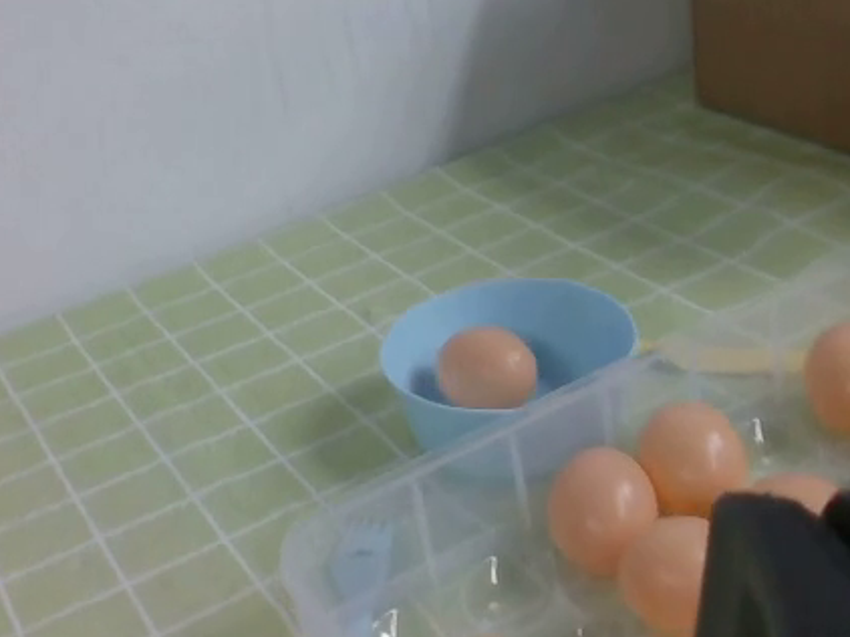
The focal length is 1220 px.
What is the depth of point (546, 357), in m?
0.614
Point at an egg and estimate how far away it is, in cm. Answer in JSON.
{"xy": [599, 496], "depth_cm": 47.2}
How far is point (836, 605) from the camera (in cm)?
9.1
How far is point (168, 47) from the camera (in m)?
0.744
